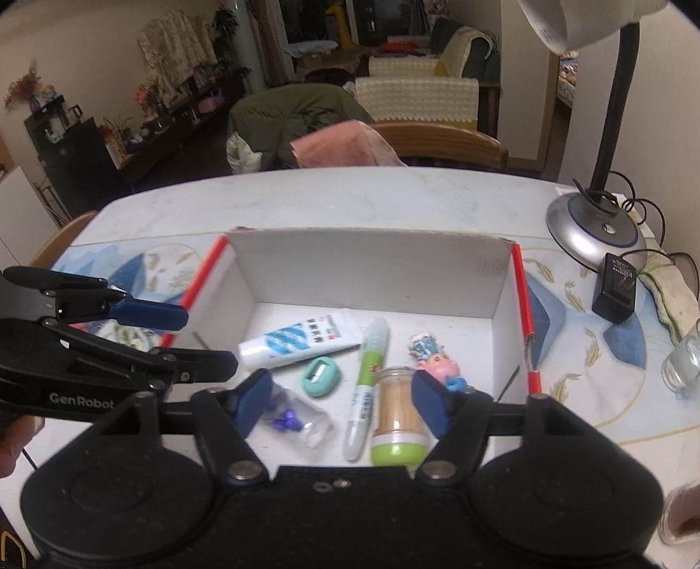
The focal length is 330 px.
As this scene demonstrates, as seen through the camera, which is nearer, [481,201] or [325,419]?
[325,419]

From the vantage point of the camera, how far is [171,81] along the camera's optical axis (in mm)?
2765

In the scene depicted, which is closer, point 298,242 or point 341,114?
point 298,242

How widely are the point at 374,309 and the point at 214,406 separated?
28.8cm

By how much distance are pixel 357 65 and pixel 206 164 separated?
1804 millimetres

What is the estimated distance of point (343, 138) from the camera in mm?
633

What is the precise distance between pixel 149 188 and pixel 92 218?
2196 millimetres

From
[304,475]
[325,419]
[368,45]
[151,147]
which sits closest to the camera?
[304,475]

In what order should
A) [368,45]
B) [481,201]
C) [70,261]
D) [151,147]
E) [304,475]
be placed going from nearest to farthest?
1. [304,475]
2. [481,201]
3. [70,261]
4. [151,147]
5. [368,45]

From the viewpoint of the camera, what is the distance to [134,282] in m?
0.468

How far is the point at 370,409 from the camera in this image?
28.1 cm

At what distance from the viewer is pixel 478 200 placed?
0.482 m

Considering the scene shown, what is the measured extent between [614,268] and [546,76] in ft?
6.118

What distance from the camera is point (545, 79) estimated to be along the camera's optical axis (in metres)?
1.429

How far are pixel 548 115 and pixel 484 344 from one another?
6.730ft

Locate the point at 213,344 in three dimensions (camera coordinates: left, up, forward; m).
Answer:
(0.136, -0.059, 0.304)

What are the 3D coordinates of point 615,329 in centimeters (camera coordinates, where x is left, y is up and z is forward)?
(-31.9, -5.0, 29.6)

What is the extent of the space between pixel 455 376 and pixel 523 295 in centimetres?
9.5

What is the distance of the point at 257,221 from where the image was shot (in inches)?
20.34

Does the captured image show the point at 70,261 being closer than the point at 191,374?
No

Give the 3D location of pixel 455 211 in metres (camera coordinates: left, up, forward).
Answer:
(-0.157, 0.110, 0.468)

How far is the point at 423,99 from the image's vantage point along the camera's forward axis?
1.622 meters

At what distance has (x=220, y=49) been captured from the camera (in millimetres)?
3369
